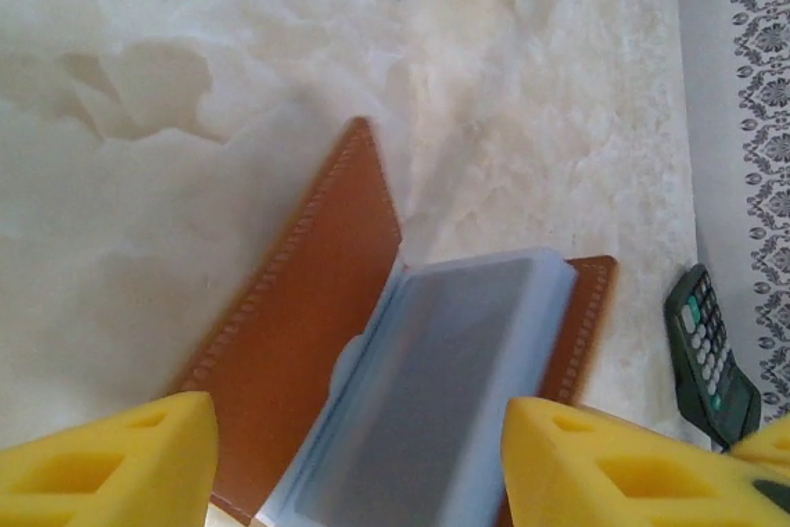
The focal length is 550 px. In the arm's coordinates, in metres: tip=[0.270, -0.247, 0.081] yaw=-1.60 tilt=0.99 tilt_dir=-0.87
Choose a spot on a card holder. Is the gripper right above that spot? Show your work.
Card holder: pixel (297, 330)
Going straight down, the gripper lands at: (225, 394)
Offset right in the picture ≈ 0.022 m
Offset up in the picture ≈ 0.014 m
Picture right, in the arm's axes = (cos(yaw), sin(yaw)) = (cos(-1.60), sin(-1.60)) = (-0.029, -1.000)
Picture up, in the arm's axes = (-sin(yaw), cos(yaw)) = (1.000, -0.029)
Move = offset right * picture right + offset up * picture up = 0.022 * (-0.029, -1.000) + 0.014 * (1.000, -0.029) = (0.013, -0.022) m
Goal = tip + move = (0.270, -0.247) + (0.013, -0.022) = (0.283, -0.269) m
Distance to move = sqrt(0.013^2 + (-0.022)^2) = 0.026 m
Lined up (within 0.02 m)? 0.026 >= 0.02, so no
